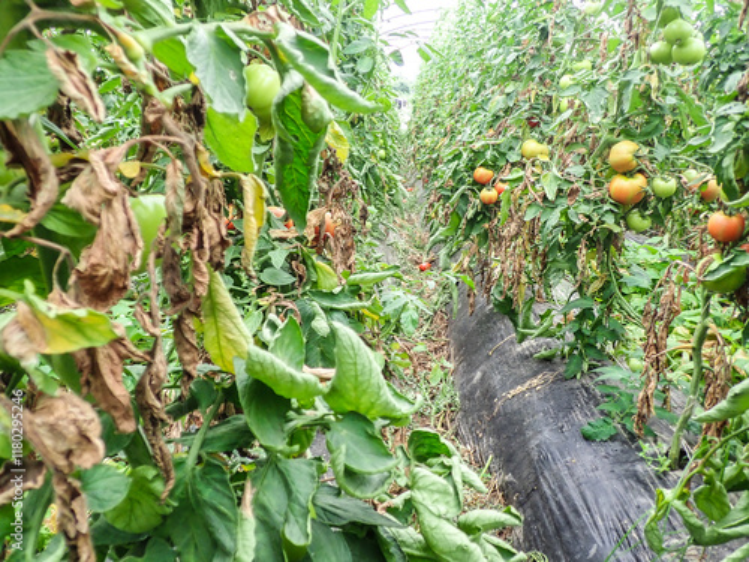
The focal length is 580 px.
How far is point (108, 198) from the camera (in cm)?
37.8
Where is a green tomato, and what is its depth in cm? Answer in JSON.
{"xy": [149, 221], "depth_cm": 43.0}
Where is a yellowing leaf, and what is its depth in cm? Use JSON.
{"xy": [223, 325], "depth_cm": 49.9}
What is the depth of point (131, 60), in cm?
37.6
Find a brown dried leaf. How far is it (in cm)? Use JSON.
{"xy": [110, 257], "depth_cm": 37.8}
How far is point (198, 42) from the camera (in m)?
0.414
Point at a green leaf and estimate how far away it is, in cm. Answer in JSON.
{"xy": [295, 150], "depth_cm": 50.8}
